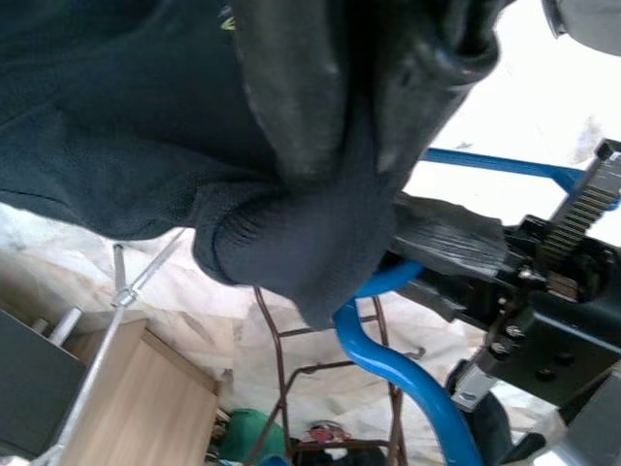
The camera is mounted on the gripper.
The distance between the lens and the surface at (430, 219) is 13.9 cm.
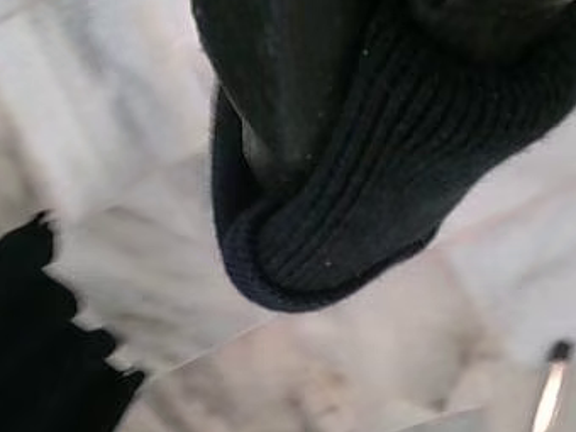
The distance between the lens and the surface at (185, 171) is 99.7 cm.
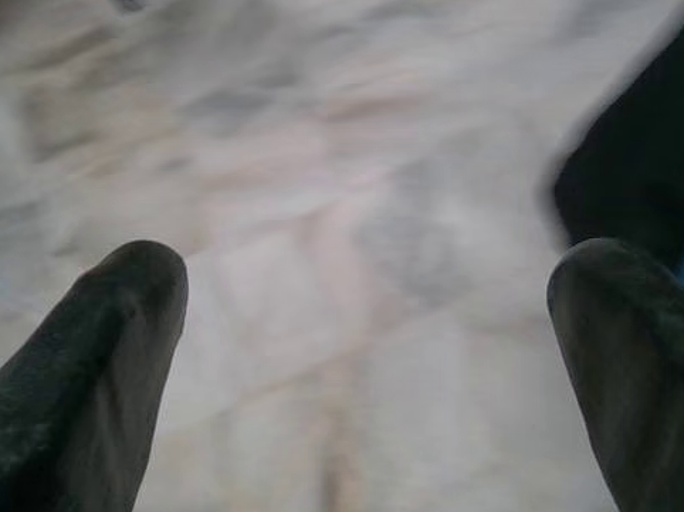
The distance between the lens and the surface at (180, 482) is 86.4 cm.
